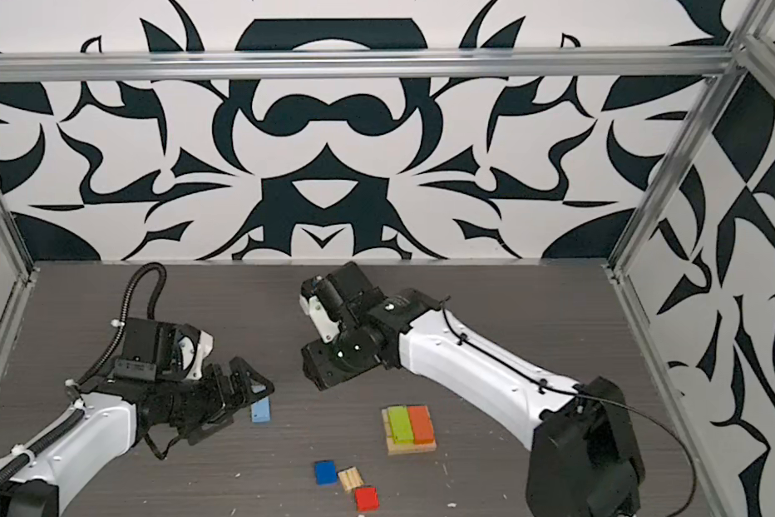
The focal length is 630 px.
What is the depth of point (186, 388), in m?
0.79
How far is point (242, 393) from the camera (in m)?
0.80
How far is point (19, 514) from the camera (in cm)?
46.1
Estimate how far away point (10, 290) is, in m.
1.26
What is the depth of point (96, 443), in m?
0.59
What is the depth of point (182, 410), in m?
0.78
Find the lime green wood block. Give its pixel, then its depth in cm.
(398, 415), 99.2 cm
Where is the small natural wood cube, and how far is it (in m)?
(351, 478), 0.935 m
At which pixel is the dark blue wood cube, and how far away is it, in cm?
(326, 473), 94.3 cm
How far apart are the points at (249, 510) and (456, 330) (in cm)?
44.5
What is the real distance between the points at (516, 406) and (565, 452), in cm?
6.2
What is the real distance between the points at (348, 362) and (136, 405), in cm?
28.0
